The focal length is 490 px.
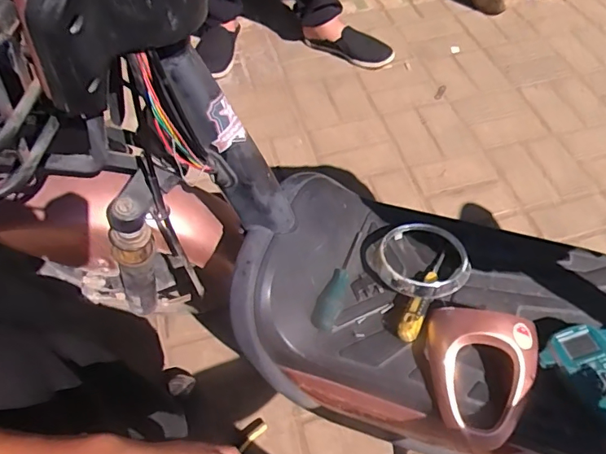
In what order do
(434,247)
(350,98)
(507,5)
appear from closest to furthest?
(434,247), (350,98), (507,5)

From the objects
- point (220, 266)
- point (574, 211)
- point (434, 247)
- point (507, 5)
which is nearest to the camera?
point (434, 247)

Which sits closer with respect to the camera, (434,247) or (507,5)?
(434,247)

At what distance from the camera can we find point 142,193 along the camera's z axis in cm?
54.3

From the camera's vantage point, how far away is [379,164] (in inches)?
45.41

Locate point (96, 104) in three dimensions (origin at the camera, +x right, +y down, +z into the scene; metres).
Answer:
(-0.176, -0.105, 0.433)

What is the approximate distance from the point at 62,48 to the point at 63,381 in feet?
0.872

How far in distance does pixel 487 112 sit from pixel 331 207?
812 mm

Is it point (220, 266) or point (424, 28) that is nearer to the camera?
point (220, 266)

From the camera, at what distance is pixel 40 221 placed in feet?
2.058

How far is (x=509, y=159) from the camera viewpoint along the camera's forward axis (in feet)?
3.785

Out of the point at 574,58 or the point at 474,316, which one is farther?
the point at 574,58

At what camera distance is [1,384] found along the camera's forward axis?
373mm

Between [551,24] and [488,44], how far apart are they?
226 mm

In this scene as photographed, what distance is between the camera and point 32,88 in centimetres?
44.3

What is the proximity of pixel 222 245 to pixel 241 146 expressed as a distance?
0.239 meters

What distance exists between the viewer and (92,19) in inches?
14.01

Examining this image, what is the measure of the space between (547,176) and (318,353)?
0.819 meters

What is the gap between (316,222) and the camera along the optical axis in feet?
1.991

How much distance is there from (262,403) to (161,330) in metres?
0.240

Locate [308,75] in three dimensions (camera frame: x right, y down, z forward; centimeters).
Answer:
(1.6, -43.3, 139.6)

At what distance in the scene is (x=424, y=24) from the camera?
4.941ft

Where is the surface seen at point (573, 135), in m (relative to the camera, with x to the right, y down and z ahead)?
(0.674, -0.228, 1.175)
